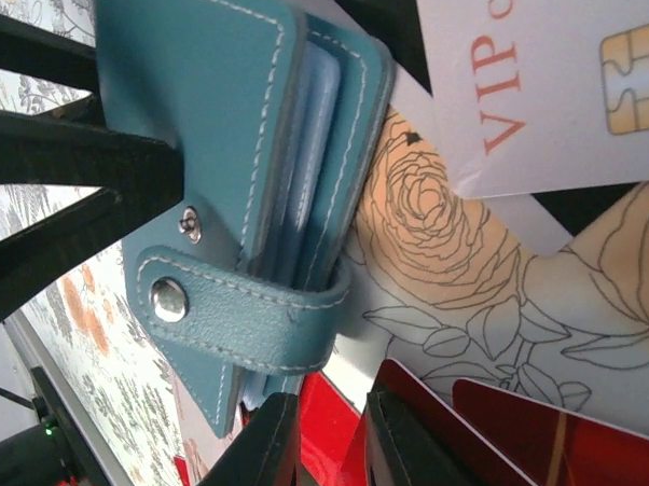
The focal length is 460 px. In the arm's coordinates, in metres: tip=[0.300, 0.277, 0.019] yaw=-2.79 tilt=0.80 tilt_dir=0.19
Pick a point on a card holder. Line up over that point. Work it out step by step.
Card holder: at (198, 49)
Going straight down, the gripper lands at: (373, 394)
Gap right in the picture ≈ -0.025 m
Gap up in the picture ≈ 0.071 m
Picture right, in the arm's axes = (cos(yaw), sin(yaw)) = (cos(-2.79), sin(-2.79)) = (-0.939, -0.344)
Picture up, in the arm's axes = (-sin(yaw), cos(yaw)) = (0.344, -0.939)
Move = gap right * picture right + gap up * picture up = -0.025 * (-0.939, -0.344) + 0.071 * (0.344, -0.939) = (0.048, -0.058) m
Target = tip + move = (0.300, 0.277) + (0.048, -0.058) = (0.348, 0.219) m
Distance to move = sqrt(0.048^2 + (-0.058)^2) = 0.075 m
Lined up already (within 0.02 m)? 0.075 >= 0.02, so no
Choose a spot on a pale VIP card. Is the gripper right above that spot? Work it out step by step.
Pale VIP card: at (605, 86)
Going straight down, the gripper lands at: (373, 394)
Gap right in the picture ≈ 0.038 m
Gap up in the picture ≈ 0.063 m
Picture right, in the arm's axes = (cos(yaw), sin(yaw)) = (cos(-2.79), sin(-2.79)) = (-0.939, -0.344)
Picture up, in the arm's axes = (-sin(yaw), cos(yaw)) = (0.344, -0.939)
Move = gap right * picture right + gap up * picture up = 0.038 * (-0.939, -0.344) + 0.063 * (0.344, -0.939) = (-0.014, -0.072) m
Target = tip + move = (0.300, 0.277) + (-0.014, -0.072) = (0.286, 0.205) m
Distance to move = sqrt((-0.014)^2 + (-0.072)^2) = 0.073 m
Lined up (within 0.02 m)? 0.073 >= 0.02, so no
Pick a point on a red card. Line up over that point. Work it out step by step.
Red card: at (595, 463)
Going straight down, the gripper lands at: (373, 394)
Gap right in the picture ≈ 0.044 m
Gap up in the picture ≈ 0.010 m (measured parallel to the ground, though from here the point appears below the landing spot)
Picture right, in the arm's axes = (cos(yaw), sin(yaw)) = (cos(-2.79), sin(-2.79)) = (-0.939, -0.344)
Picture up, in the arm's axes = (-sin(yaw), cos(yaw)) = (0.344, -0.939)
Move = gap right * picture right + gap up * picture up = 0.044 * (-0.939, -0.344) + 0.010 * (0.344, -0.939) = (-0.038, -0.025) m
Target = tip + move = (0.300, 0.277) + (-0.038, -0.025) = (0.262, 0.252) m
Distance to move = sqrt((-0.038)^2 + (-0.025)^2) = 0.045 m
Lined up already (within 0.02 m)? 0.045 >= 0.02, so no
